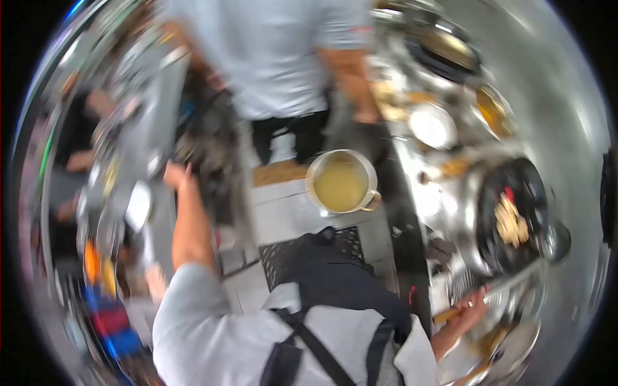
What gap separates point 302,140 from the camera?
1.289 metres

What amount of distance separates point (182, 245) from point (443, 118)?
0.838 metres

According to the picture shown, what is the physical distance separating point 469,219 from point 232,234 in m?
1.253

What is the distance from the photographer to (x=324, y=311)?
0.243m

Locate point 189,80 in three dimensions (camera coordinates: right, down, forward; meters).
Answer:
(-0.795, -0.747, 0.912)

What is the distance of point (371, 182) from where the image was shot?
786 mm

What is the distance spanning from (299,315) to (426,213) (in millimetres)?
567

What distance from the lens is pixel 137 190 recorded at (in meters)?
0.550

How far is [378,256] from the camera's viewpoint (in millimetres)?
1292

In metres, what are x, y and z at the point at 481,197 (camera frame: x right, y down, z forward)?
(0.594, 0.000, 0.516)

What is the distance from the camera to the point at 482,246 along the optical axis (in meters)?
0.492

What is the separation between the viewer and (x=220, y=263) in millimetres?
907

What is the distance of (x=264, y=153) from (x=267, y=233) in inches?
22.74

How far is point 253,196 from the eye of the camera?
4.584 feet

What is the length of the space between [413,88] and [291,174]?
1.055 meters

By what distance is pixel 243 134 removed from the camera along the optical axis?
4.459 feet

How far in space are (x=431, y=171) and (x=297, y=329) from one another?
63.6cm

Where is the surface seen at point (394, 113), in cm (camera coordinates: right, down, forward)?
(27.8, -28.9, 59.9)
